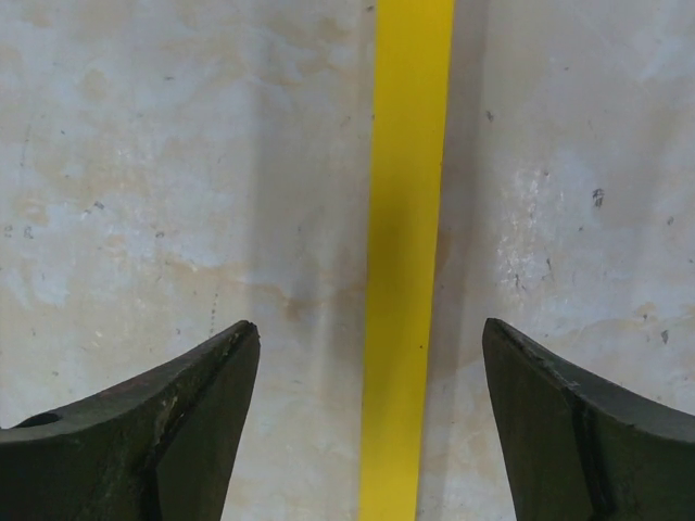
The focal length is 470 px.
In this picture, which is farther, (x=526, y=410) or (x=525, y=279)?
(x=525, y=279)

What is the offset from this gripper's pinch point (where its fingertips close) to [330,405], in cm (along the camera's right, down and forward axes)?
(-1.3, 3.2, 2.6)

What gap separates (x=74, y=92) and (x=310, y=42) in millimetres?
78

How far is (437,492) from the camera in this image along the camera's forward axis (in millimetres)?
180

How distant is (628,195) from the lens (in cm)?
14.5

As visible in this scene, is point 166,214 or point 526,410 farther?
point 166,214

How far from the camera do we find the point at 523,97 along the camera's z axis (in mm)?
141

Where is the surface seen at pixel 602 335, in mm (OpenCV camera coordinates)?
(89, 26, 157)

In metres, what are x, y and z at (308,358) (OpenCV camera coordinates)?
(-0.014, 0.036, 0.171)

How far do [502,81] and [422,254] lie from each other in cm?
5.8

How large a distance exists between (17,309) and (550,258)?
0.190 metres

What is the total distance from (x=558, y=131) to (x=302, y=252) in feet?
0.300

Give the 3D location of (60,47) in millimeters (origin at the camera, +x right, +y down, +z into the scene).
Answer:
(-89, -67, 152)

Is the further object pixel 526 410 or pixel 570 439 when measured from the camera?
pixel 526 410

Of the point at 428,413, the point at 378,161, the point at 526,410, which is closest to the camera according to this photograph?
the point at 526,410

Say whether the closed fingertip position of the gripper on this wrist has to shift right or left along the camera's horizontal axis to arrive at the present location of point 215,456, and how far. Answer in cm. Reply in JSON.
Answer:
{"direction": "left", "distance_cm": 3.8}

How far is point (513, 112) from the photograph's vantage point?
5.60 inches

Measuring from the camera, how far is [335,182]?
154 millimetres

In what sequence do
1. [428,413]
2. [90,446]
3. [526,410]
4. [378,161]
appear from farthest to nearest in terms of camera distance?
[428,413], [378,161], [526,410], [90,446]

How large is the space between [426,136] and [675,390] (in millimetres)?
128

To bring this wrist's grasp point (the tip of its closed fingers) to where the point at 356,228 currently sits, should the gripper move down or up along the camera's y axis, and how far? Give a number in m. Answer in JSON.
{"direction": "up", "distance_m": 0.032}

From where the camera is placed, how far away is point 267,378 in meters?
0.175

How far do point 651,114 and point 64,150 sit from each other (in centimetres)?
18.8

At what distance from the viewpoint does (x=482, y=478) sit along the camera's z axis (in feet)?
0.579

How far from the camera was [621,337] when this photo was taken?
15.7 centimetres

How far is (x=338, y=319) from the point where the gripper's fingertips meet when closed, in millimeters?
20

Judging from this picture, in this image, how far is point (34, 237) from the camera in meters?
0.170
